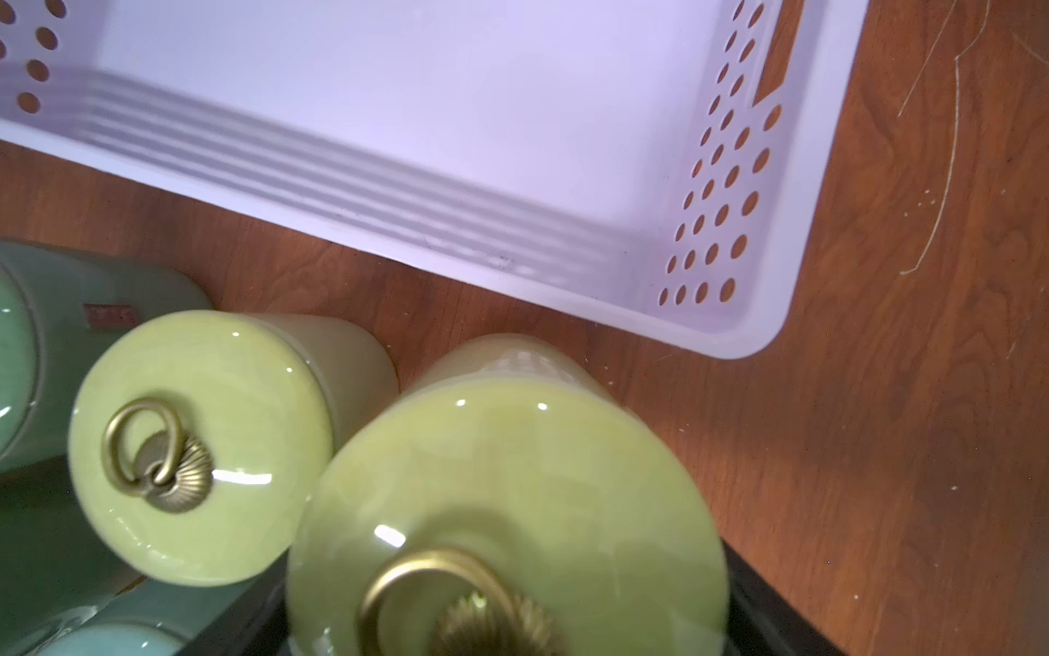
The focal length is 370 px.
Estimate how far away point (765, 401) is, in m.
0.20
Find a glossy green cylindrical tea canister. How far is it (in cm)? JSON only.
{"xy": [508, 520], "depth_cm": 5.9}
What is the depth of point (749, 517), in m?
0.20
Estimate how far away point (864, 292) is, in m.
0.20
